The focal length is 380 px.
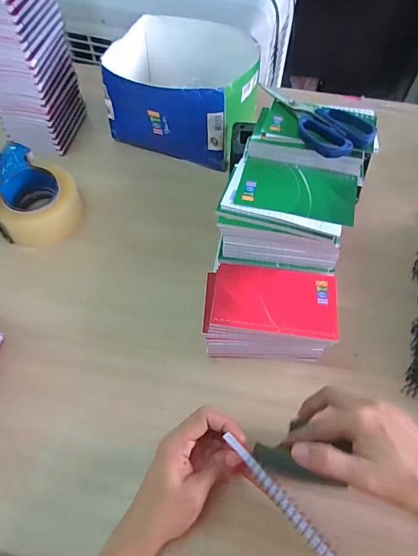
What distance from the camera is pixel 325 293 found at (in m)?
0.412

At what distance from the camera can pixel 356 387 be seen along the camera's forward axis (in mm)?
440

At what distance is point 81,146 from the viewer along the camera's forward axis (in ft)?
2.305

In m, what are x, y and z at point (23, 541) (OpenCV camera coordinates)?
(-0.166, 0.236, 0.338)

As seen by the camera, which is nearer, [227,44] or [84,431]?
[84,431]

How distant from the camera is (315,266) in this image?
445mm

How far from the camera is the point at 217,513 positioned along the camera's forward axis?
364 millimetres

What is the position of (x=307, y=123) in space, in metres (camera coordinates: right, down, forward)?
(0.116, -0.182, 0.446)

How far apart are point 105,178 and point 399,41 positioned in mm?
2243

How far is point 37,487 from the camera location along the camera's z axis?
363 mm

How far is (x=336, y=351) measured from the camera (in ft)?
1.532

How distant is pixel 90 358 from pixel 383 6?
2474mm

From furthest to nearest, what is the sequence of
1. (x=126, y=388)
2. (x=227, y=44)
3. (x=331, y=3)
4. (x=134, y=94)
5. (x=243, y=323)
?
(x=331, y=3) → (x=227, y=44) → (x=134, y=94) → (x=126, y=388) → (x=243, y=323)

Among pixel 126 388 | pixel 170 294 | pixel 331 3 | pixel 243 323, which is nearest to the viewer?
pixel 243 323

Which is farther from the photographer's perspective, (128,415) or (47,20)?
(47,20)

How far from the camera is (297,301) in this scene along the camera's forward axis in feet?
1.328

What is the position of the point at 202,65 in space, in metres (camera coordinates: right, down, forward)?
(-0.013, -0.396, 0.701)

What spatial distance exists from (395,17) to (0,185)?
2359 millimetres

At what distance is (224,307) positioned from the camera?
15.56 inches

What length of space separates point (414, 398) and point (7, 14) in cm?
69.3

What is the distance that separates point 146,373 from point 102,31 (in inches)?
30.56

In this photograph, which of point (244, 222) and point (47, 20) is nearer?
point (244, 222)

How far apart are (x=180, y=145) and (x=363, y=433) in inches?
19.86
